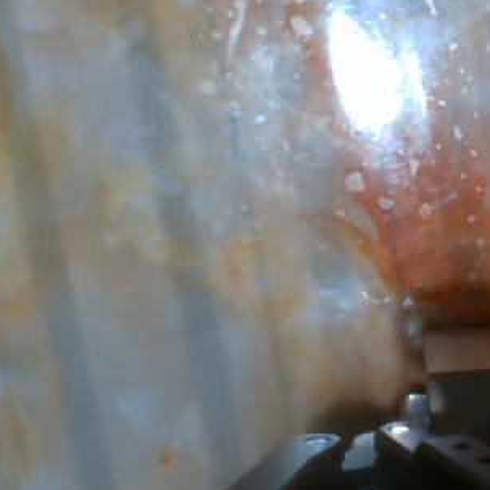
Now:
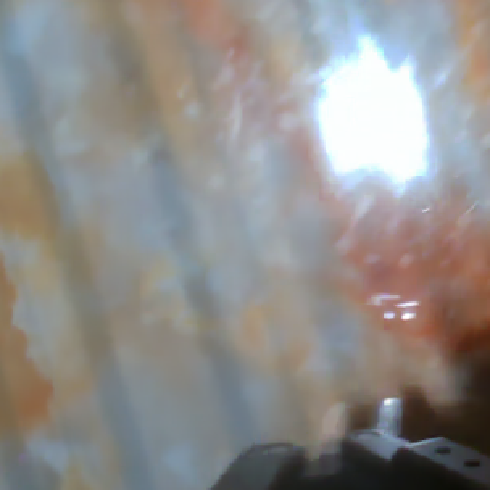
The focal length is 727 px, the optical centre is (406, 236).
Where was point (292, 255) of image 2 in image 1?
[291, 187]
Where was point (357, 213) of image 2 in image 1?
[372, 147]
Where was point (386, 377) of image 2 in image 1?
[387, 340]
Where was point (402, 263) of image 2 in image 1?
[420, 213]
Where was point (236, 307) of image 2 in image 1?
[217, 239]
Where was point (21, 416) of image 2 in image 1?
out of view
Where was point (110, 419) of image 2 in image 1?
[54, 351]
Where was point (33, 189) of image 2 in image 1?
out of view
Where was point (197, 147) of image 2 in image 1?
[191, 42]
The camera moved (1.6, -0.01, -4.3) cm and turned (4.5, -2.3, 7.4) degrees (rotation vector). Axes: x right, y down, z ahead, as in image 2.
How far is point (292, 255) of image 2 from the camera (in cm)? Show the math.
Match in image 1: (291, 187)
Lens distortion: small
Corrected for the turn = (291, 187) rotated by (-4.5, 2.3, -7.4) degrees = (319, 257)
Shift in x = 319 - 292 = 27 px
Pixels from centre = 319 - 406 = -87 px
Depth = (focal length * move right - pixels from centre * move ahead) / shift = (727 * 1.6 - (-87) * (-4.3)) / 27 = (1163.2 - 374.1) / 27 = 789.1 / 27 = 29.2 cm
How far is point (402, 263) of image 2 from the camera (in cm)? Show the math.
Match in image 1: (420, 213)
Lens distortion: small
Corrected for the turn = (420, 213) rotated by (-4.5, 2.3, -7.4) degrees = (450, 266)
Shift in x = 450 - 402 = 48 px
Pixels from centre = 450 - 406 = 44 px
Depth = (focal length * move right - pixels from centre * move ahead) / shift = (727 * 1.6 - 44 * (-4.3)) / 48 = (1163.2 - (-189.2)) / 48 = 1352.4 / 48 = 28.2 cm
